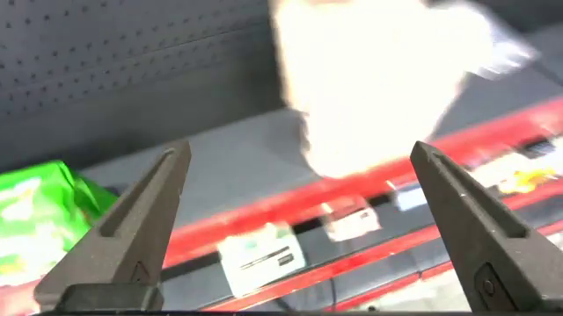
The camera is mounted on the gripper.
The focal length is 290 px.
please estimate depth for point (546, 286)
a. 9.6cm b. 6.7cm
b. 6.7cm
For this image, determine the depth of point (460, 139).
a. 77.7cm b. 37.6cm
b. 37.6cm
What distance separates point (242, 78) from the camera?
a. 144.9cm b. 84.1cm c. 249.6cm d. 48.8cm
d. 48.8cm
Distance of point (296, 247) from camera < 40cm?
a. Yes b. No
b. No
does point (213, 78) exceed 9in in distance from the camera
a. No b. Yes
b. Yes
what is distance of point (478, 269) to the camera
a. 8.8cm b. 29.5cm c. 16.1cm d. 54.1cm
a. 8.8cm
